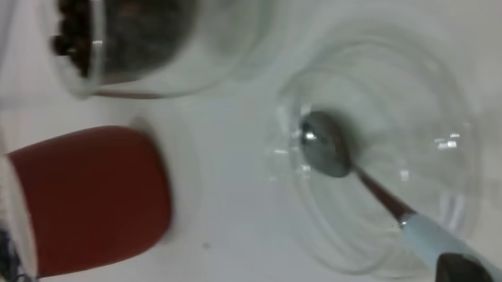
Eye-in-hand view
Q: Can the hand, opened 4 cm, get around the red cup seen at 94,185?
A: no
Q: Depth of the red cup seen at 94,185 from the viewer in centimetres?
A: about 34.2 cm
